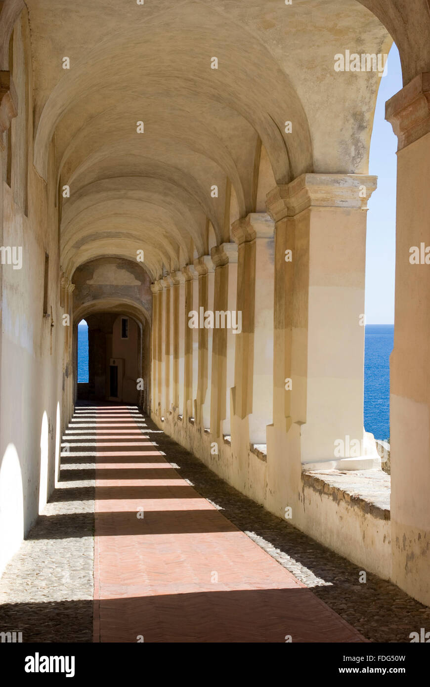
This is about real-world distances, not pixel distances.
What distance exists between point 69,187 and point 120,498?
22.7 ft

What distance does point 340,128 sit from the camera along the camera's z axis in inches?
365

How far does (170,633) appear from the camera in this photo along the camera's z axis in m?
5.12

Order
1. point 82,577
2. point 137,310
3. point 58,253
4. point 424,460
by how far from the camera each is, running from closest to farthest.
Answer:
point 424,460
point 82,577
point 58,253
point 137,310

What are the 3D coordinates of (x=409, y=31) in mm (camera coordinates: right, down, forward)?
(1517, -2425, 5934)

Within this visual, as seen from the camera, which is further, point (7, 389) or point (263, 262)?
point (263, 262)

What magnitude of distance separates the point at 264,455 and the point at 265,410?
1.17m

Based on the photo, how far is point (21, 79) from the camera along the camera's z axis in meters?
7.84

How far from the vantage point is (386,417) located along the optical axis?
70.2 m

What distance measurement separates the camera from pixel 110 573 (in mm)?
6984

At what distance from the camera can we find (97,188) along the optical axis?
699 inches

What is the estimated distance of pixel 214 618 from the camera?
5492 millimetres

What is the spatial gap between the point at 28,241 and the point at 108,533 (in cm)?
352

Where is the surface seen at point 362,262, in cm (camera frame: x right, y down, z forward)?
(180, -99, 931)

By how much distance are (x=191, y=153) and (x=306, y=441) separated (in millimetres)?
7570

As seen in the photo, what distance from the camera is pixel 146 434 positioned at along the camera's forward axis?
25.0 metres

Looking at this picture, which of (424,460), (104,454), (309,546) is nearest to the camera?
(424,460)

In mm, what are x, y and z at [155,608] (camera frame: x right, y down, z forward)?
(-449, 1994, 5746)

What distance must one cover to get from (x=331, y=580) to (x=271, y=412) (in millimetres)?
5618

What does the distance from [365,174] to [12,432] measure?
17.0ft

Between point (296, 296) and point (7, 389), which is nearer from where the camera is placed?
point (7, 389)

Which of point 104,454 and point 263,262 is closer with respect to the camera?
point 263,262

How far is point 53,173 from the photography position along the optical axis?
39.1 ft
